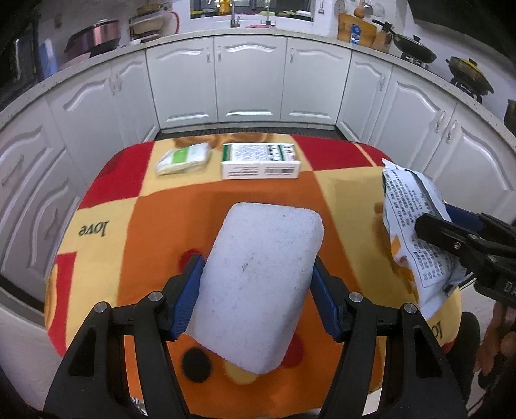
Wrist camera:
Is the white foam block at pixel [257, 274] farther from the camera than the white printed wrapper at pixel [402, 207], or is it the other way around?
the white printed wrapper
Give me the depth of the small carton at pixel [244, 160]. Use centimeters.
Around 25.0 cm.
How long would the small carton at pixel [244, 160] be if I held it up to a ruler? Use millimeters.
That's around 101 mm.
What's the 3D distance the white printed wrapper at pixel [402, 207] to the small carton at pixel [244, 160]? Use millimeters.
Straight line: 190 mm.
